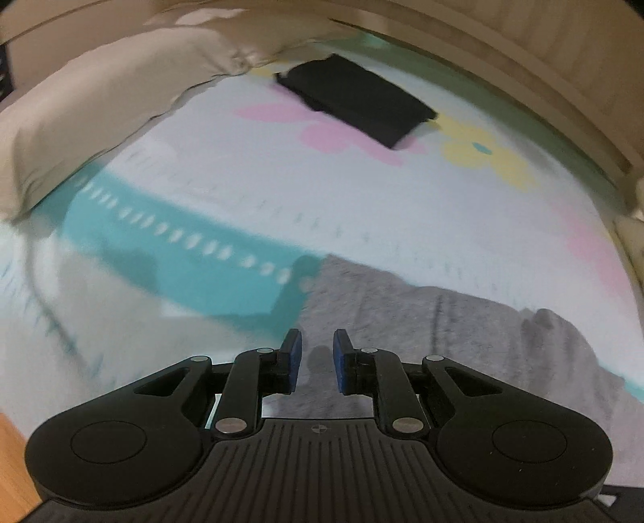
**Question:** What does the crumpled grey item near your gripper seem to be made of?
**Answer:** Soft fabric

**Question:** Say the depth of the spot at (450,166).
**Answer:** about 44.1 centimeters

**Question:** Which one is deeper in the image, the flowered sheet at (322,193) or the folded black garment at (358,99)?
**Answer:** the folded black garment

**Question:** What is the depth value of the beige pillow at (89,121)?
**Answer:** about 25.7 centimeters

**Question:** If I'm looking through this camera, how far away is the spot at (100,151)?
**Answer:** about 27.9 centimeters

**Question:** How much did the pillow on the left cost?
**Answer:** I can't tell the pillow's price from a photo.

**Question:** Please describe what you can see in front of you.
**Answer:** I see a bed covered with a pale, flower-patterned sheet, with a beige pillow on the left and a curved bed frame behind. A folded black cloth lies toward the far side, and a crumpled grey cloth lies closer to my black gripper.

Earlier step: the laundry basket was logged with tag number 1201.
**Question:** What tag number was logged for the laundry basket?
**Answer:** Tag number 1201

